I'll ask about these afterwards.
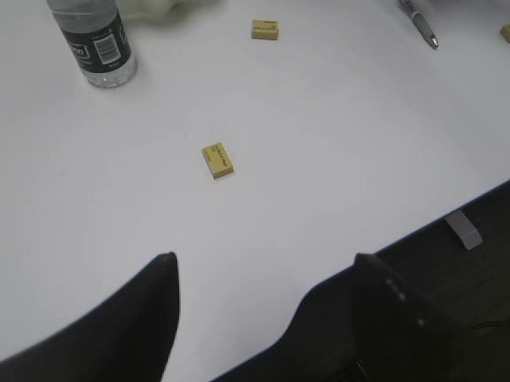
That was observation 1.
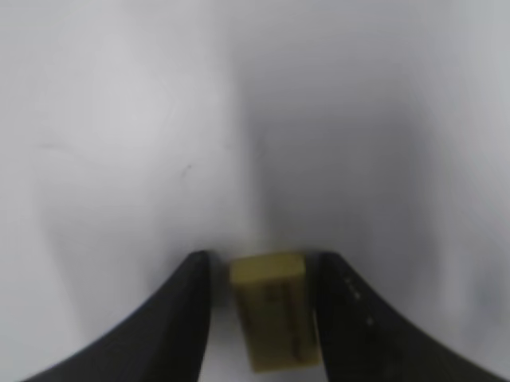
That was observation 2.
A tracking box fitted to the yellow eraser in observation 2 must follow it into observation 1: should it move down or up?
up
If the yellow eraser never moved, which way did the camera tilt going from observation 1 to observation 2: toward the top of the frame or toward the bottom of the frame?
toward the top of the frame
